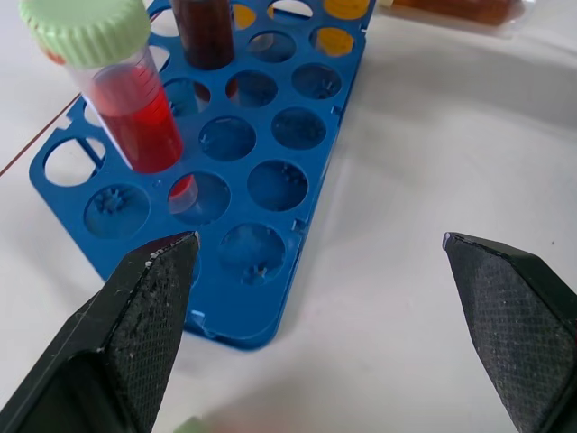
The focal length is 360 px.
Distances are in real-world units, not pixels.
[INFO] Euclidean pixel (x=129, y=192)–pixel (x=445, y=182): 18 cm
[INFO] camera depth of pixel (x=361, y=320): 18 cm
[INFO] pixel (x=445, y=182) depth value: 22 cm
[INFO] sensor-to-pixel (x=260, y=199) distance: 17 cm
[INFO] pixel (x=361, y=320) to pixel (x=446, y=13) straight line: 26 cm
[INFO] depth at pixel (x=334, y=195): 21 cm
